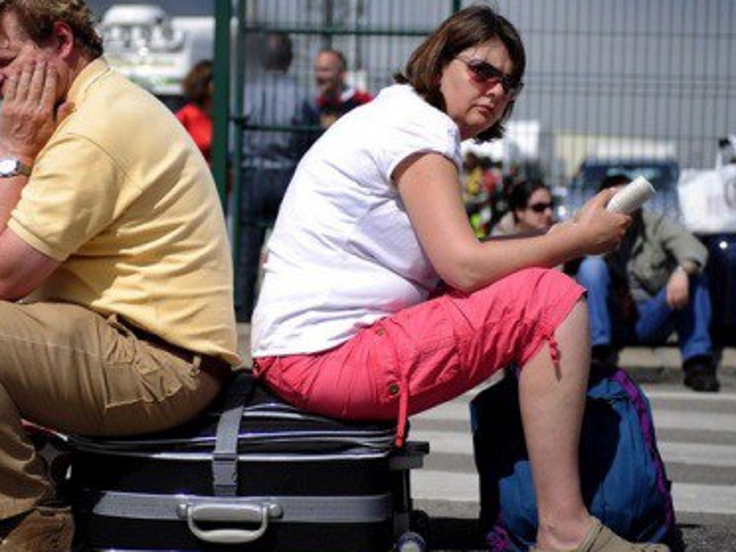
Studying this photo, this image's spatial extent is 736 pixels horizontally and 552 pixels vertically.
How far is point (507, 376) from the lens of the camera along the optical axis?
4350mm

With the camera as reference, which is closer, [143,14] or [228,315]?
[228,315]

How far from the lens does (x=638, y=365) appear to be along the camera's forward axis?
1024 centimetres

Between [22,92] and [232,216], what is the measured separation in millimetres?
7763

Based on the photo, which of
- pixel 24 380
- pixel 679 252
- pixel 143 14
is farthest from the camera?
pixel 143 14

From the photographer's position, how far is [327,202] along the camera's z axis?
4.28m

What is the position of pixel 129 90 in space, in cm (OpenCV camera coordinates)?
(-63, -49, 419)

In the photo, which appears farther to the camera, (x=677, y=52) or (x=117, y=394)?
(x=677, y=52)

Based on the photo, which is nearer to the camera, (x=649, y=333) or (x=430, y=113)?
(x=430, y=113)

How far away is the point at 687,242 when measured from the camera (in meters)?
10.1

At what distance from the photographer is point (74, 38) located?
4.20m

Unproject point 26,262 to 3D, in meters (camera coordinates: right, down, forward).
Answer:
(-0.84, -0.03, 3.92)

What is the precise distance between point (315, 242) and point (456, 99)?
1.82 ft

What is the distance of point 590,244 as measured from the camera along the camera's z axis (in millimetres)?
4174

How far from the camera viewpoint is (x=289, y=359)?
4207 mm

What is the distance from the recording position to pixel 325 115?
462 inches

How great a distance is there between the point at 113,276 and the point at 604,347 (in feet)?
20.7

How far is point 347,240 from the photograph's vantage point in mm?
4244

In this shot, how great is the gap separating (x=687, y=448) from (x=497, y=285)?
3842 mm

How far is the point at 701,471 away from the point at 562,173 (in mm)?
6882

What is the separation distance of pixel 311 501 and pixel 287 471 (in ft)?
0.32

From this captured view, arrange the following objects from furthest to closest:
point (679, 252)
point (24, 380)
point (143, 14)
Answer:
point (143, 14) → point (679, 252) → point (24, 380)

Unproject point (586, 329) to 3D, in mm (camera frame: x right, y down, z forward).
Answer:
(549, 134, 4060)
